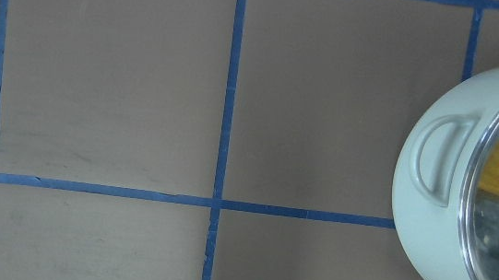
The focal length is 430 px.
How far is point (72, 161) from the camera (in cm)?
45.1
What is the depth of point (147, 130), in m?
0.448
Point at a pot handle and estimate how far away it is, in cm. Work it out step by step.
Position in the image: (465, 123)
Edge pixels: (423, 194), (451, 115)
Apparent size = sqrt((451 - 423)**2 + (194 - 115)**2) = 84 px
Physical size ~ 6.6 cm
Distance = focal length * physical size / apparent size = 430 * 6.6 / 84 = 33.8 cm
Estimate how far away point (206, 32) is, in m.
0.438
